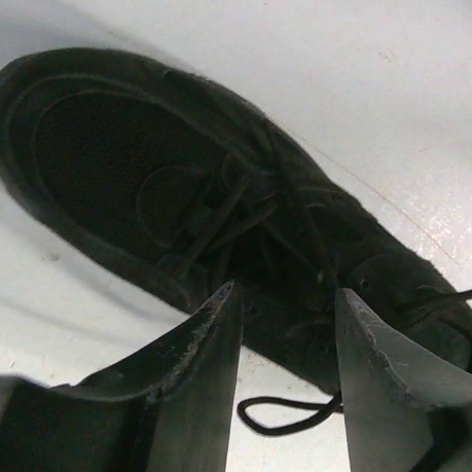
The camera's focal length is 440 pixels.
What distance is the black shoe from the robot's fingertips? About 7.1cm.
